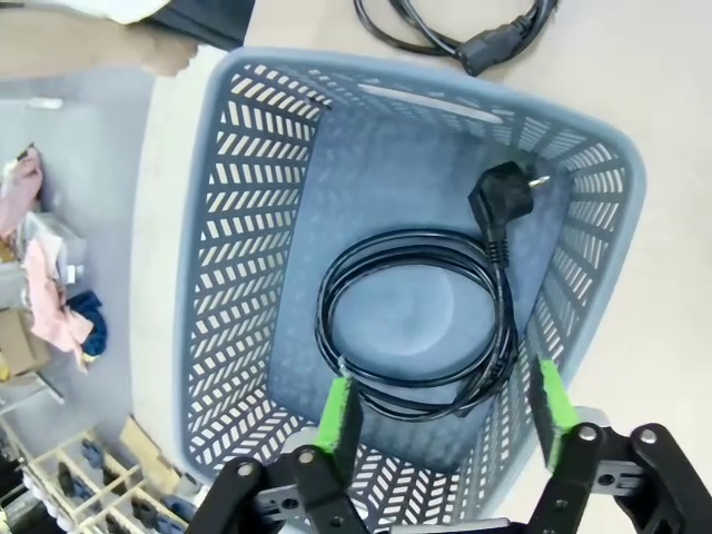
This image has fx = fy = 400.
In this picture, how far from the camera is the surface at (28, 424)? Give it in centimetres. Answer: I'd say 291.9 cm.
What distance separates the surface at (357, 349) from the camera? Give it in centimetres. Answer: It's about 33.8 cm away.
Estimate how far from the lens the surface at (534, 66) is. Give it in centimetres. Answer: Its depth is about 24.4 cm.
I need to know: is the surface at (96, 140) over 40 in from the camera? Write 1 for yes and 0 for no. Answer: 1
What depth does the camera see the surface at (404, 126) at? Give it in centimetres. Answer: 28.3 cm, roughly.
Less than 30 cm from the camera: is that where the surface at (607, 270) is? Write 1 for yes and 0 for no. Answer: 1
